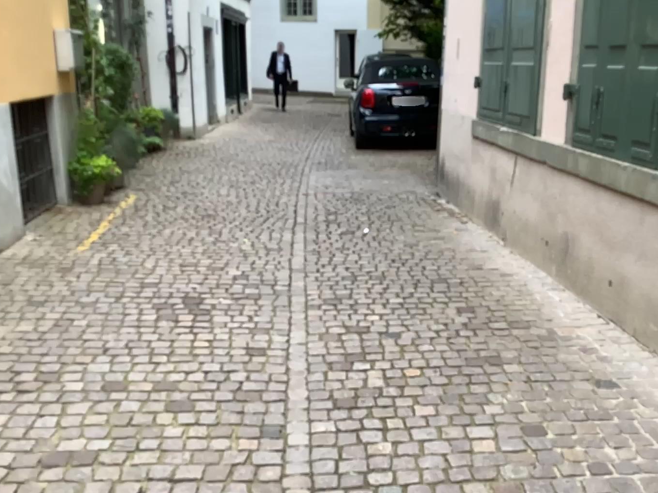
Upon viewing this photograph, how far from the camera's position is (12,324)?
4.18m

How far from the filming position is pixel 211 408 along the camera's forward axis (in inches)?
126

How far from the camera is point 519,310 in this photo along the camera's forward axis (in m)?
4.38

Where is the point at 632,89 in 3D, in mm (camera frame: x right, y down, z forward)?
(1523, -786, 3805)

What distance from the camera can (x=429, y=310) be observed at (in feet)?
14.5

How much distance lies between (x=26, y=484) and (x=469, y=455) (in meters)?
1.57

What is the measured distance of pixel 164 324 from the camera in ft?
13.7

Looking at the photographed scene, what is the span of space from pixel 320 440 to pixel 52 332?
6.11ft

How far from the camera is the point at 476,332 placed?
13.2 ft

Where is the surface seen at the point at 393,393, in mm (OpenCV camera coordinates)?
(282, 650, 3305)

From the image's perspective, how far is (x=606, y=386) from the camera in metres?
3.30

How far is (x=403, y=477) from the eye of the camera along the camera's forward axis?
8.68 ft

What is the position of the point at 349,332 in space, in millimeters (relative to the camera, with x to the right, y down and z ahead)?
(111, 464, 4074)

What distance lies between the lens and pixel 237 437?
9.71 feet

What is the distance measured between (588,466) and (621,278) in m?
1.57
